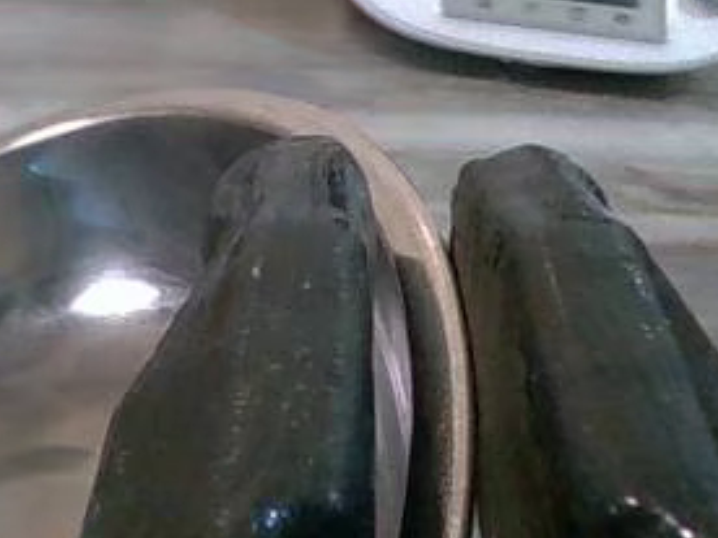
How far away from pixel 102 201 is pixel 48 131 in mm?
16

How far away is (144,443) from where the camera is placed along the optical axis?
2.57 inches

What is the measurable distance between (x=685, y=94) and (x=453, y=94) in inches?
5.69

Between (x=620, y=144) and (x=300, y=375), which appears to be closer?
(x=300, y=375)

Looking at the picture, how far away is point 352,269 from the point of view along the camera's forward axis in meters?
0.08

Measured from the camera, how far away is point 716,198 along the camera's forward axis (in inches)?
18.89

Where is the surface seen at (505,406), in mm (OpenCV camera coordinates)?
(10, 9, 75)

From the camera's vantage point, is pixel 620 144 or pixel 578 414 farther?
pixel 620 144

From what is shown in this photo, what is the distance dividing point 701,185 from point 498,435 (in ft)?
1.45

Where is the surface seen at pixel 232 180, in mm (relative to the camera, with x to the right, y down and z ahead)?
(-13, -9, 109)

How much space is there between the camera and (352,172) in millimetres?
106

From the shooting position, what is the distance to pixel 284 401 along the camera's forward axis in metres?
0.07

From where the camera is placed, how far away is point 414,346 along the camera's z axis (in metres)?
0.09

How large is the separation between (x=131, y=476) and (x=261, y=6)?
0.58m

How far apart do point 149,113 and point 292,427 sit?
119 millimetres

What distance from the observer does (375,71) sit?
1.826 ft

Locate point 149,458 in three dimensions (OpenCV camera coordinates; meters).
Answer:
(-0.013, 0.011, 0.064)

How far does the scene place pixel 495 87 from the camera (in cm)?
55.5

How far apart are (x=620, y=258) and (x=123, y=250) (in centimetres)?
12.6

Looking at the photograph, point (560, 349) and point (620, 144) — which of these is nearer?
point (560, 349)

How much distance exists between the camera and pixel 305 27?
0.60 metres
